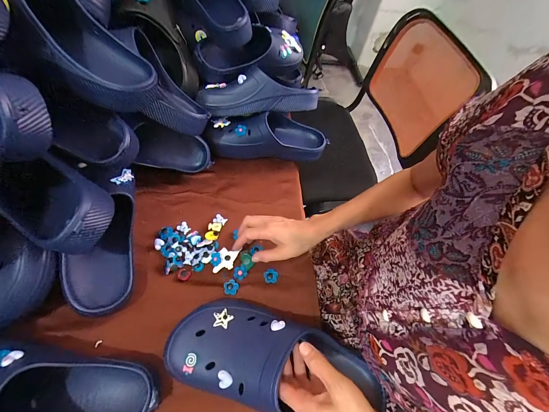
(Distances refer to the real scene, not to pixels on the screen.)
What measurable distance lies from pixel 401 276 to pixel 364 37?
214.2 centimetres

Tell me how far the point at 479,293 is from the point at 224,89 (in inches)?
20.07

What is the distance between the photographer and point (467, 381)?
0.613 feet

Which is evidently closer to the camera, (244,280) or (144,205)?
(244,280)

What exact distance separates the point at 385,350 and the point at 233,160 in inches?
18.27

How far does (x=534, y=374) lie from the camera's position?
158 millimetres

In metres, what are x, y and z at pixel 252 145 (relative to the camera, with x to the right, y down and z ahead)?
(-0.049, -0.136, 0.548)

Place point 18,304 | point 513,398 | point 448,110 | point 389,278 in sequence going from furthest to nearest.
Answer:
point 448,110 > point 18,304 > point 389,278 > point 513,398

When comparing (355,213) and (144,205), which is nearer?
(355,213)

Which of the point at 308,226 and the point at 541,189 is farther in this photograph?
the point at 308,226

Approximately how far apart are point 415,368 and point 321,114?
92.0cm

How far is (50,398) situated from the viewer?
339 millimetres

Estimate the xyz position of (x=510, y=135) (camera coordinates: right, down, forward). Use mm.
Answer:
(185, -56, 192)

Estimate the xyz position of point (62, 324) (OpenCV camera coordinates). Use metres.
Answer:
(-0.335, 0.187, 0.387)

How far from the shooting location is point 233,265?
0.440m

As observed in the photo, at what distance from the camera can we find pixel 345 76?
80.31 inches

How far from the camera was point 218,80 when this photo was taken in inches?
20.54

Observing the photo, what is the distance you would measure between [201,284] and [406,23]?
3.124 feet

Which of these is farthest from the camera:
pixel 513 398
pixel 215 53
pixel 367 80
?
pixel 367 80

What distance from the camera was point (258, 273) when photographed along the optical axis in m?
0.441

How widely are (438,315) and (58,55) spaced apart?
0.497 metres

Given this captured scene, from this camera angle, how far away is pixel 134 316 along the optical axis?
0.400 m

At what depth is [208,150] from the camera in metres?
0.529
